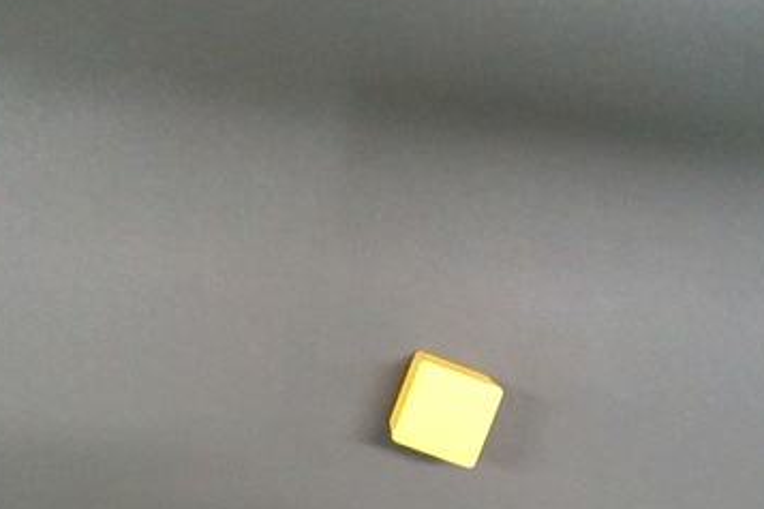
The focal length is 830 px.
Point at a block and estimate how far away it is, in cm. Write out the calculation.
Location: (446, 413)
Opposite edges: (397, 394), (492, 429)
Size in the image = √((492 - 397)² + (429 - 394)²) = 101 px
Physical size ≈ 5.7 cm
Distance from the camera = focal length × physical size / size in the image = 830 × 5.7 / 101 = 46.8 cm
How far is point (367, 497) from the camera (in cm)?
52.6
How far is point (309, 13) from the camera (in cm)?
48.7
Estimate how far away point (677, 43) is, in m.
0.489
